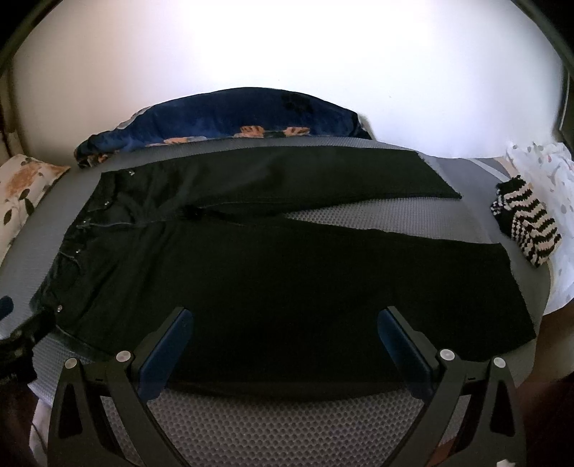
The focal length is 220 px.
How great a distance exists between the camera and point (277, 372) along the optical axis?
0.172m

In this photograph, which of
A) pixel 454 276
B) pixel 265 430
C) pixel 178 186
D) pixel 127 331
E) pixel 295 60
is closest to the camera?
pixel 265 430

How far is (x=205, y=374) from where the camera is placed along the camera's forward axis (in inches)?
6.54

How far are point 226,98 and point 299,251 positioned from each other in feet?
1.248

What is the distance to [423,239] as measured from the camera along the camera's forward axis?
0.279m

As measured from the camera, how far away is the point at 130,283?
0.686 ft

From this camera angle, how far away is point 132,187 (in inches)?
12.87

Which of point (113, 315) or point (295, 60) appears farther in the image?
point (295, 60)

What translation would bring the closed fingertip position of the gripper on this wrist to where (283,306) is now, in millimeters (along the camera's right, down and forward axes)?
(-3, 25, 83)

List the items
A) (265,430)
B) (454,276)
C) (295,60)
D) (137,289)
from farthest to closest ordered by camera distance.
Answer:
(295,60)
(454,276)
(137,289)
(265,430)

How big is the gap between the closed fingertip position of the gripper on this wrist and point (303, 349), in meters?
0.084

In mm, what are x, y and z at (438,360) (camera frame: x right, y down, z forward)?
(58, 44, 61)

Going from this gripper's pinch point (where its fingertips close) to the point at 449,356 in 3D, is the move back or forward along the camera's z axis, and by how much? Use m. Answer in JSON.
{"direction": "back", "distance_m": 0.069}

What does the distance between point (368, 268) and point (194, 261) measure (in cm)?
20.1

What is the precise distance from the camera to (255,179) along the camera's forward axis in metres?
0.341

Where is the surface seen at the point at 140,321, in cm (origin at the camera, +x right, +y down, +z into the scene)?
(-15.2, 8.1, 18.5)

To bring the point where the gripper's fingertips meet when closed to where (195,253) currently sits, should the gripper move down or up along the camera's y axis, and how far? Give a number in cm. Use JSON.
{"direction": "up", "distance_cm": 2.6}

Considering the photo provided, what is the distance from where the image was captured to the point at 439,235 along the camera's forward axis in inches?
11.58

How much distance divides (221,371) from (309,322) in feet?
0.314

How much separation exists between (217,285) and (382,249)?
0.663ft

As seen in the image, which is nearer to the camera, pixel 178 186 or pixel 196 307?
pixel 196 307

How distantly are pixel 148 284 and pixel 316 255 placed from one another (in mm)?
196

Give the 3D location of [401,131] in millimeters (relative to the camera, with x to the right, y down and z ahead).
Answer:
(327, -318, 506)

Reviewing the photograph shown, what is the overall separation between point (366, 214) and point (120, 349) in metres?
0.360

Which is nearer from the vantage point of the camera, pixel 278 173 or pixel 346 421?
pixel 346 421

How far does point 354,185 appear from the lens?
345 mm

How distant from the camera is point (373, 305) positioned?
21.6 centimetres
